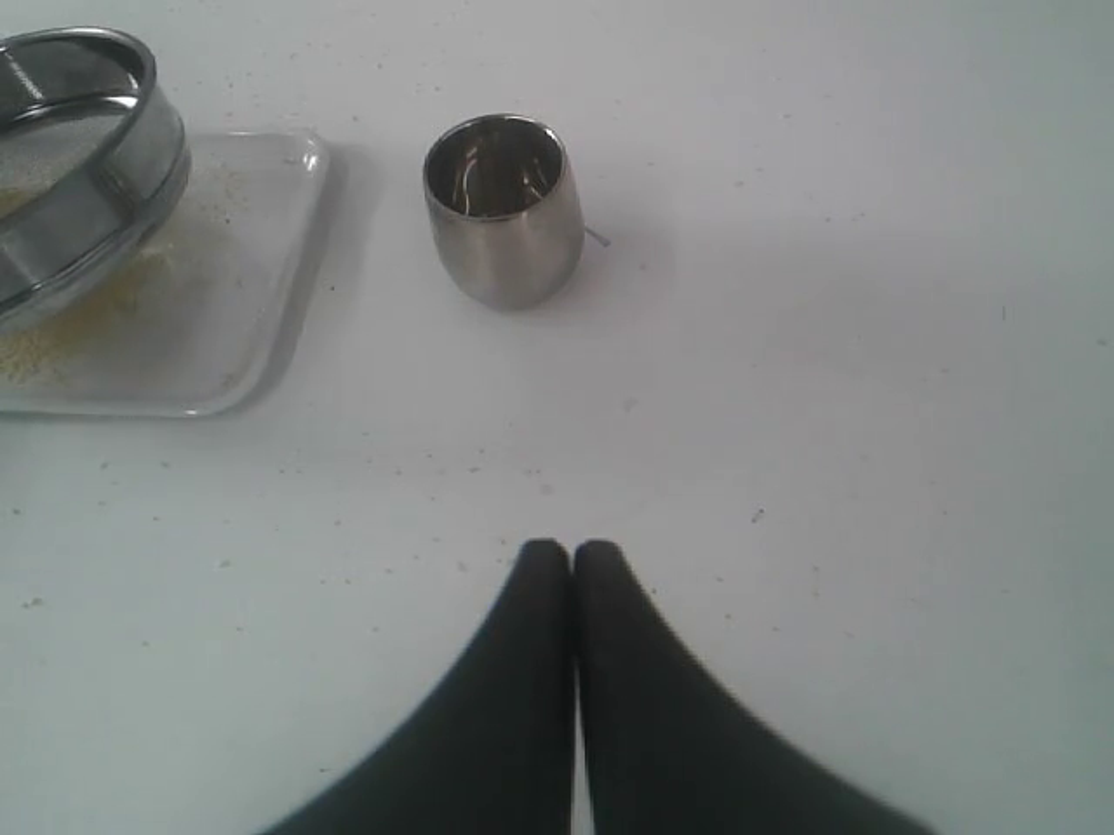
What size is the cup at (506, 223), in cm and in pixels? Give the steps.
Real size ≈ 9.4 cm
Edge pixels: (482, 116), (526, 306)
Size in the image = √((526 - 482)² + (306 - 116)²) = 195 px
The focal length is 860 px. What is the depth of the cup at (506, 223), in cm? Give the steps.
Depth = focal length × real size / size in the image = 860 × 9.4 / 195 = 41.5 cm
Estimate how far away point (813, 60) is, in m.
0.54
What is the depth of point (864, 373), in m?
0.41
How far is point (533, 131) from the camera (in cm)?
41.5
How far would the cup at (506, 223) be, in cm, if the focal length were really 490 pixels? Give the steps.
Depth = focal length × real size / size in the image = 490 × 9.4 / 195 = 23.6 cm
